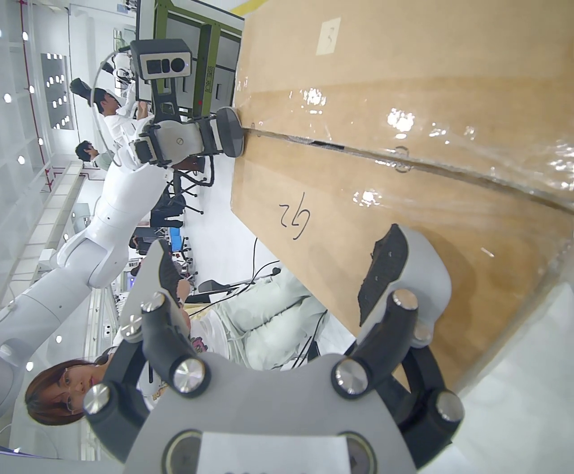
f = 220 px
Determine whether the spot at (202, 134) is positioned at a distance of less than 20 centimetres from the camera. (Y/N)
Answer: N.
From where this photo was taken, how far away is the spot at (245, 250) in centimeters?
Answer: 207.0
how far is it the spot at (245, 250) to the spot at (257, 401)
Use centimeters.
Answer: 205.2
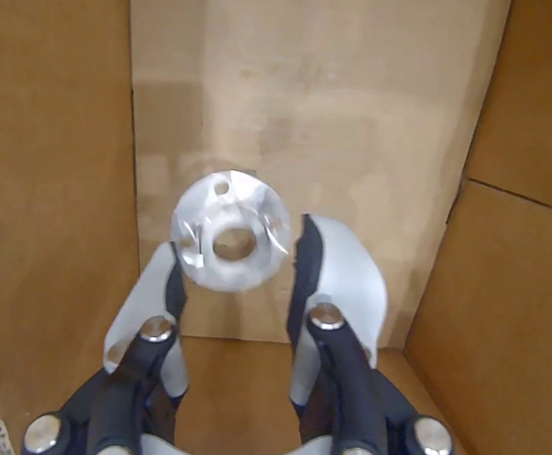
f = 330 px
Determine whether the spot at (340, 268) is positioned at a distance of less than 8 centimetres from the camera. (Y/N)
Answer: N.
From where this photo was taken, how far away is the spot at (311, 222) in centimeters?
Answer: 12.4
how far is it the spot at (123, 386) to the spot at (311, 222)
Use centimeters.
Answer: 8.1
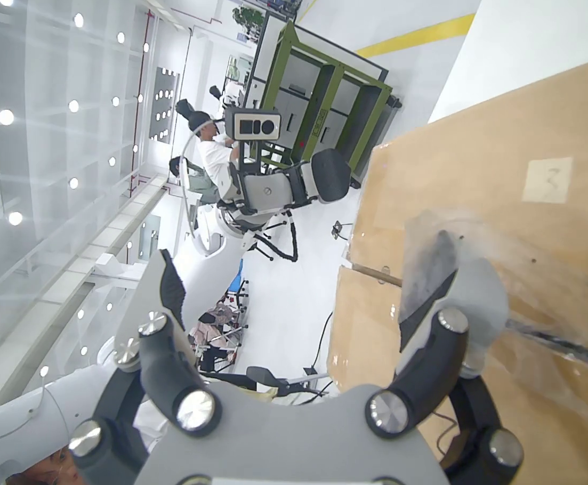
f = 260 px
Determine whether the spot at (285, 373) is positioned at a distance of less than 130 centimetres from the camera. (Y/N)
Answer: N.
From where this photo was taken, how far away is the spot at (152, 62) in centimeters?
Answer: 552.4
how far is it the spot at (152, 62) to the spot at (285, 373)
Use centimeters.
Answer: 692.7
